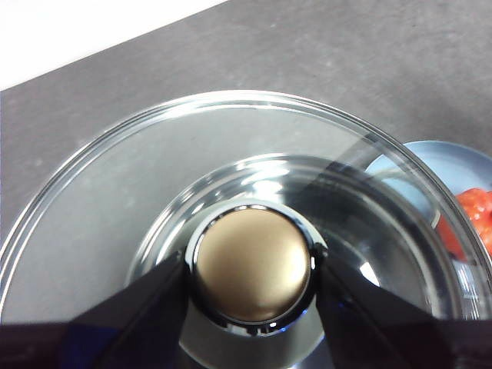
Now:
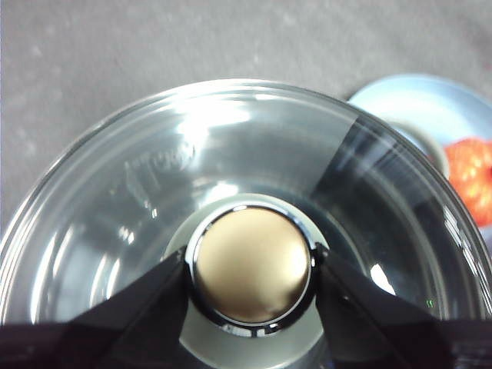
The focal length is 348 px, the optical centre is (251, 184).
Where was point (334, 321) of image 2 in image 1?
on the gripper
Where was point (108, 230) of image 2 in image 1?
hidden
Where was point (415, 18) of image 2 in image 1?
[428, 96]
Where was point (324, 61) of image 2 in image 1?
hidden
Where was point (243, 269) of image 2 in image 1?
moved
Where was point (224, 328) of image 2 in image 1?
moved
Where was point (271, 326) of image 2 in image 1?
moved
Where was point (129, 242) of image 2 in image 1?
hidden
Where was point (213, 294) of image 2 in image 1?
moved
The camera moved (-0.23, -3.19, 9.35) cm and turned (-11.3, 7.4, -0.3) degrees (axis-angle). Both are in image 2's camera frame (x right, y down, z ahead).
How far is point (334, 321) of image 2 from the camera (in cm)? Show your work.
Same point in image 1: it moves with the camera, so can't triangulate
Depth ≈ 11.1 cm
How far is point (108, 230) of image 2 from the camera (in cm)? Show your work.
Same point in image 1: hidden, so can't triangulate
Depth ≈ 19.6 cm
